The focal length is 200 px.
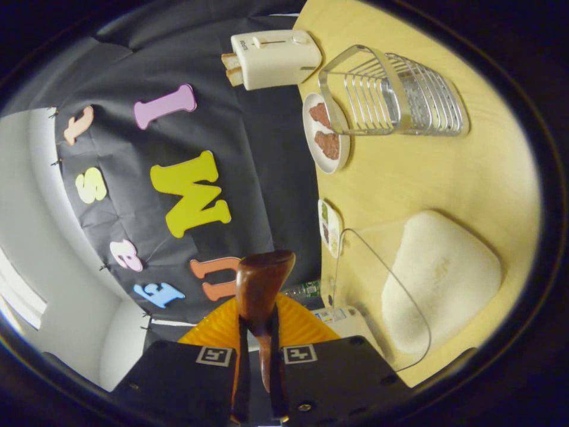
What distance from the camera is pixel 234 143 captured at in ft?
2.293

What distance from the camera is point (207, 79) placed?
21.48 inches

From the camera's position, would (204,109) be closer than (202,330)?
No

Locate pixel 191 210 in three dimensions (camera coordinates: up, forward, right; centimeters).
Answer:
(1.8, 77.8, -41.5)

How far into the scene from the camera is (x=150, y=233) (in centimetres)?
77.8

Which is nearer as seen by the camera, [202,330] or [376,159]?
[202,330]

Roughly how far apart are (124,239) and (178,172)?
57.2 centimetres

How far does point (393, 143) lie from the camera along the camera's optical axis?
222 millimetres

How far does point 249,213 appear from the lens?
32.38 inches

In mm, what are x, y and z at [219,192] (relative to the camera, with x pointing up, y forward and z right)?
(102, 766, -271)

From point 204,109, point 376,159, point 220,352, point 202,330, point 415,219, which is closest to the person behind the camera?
point 220,352

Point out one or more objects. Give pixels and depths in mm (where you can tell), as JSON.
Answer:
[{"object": "wire chopstick holder", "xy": [394, 92]}, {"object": "small round plate", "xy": [326, 133], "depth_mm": 418}]

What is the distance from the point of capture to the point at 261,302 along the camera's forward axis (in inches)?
3.84

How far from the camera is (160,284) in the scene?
89.2cm

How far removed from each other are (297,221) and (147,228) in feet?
2.423

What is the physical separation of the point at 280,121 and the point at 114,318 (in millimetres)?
2990

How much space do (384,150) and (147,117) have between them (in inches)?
34.20

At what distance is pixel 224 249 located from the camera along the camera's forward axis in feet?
2.846
